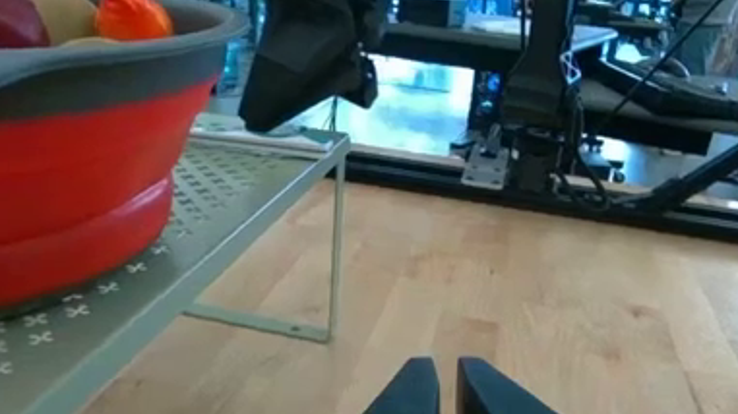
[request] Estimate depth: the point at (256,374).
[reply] 41.9cm
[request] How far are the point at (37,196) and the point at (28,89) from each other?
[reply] 3.2cm
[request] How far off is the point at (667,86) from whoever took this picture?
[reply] 109.4cm
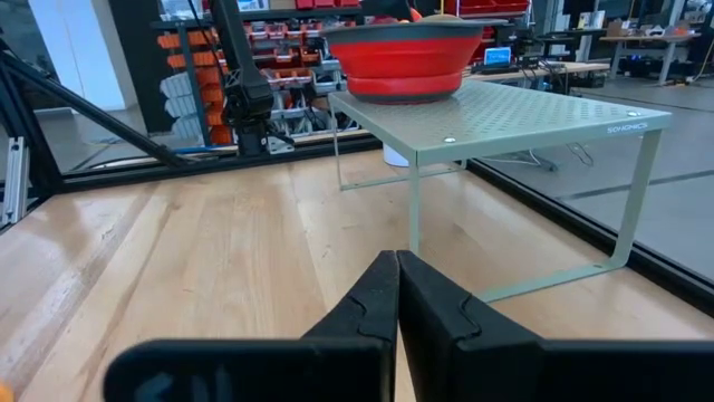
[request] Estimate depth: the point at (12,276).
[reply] 41.5cm
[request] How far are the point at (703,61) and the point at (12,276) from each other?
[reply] 740.5cm
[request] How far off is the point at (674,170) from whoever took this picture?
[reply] 275.7cm
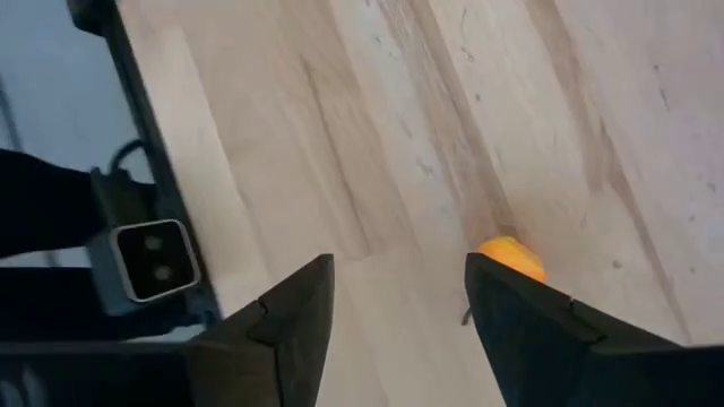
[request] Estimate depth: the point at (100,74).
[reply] 114.0cm
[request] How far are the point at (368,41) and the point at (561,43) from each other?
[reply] 8.6cm
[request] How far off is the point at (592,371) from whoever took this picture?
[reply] 5.5cm
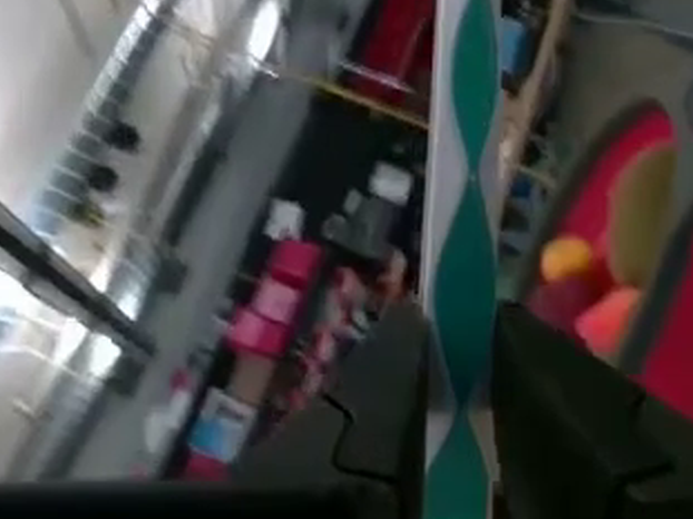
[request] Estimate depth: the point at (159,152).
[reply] 453.3cm
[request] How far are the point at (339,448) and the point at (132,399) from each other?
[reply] 470.5cm
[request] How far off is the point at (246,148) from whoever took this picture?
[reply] 445.6cm
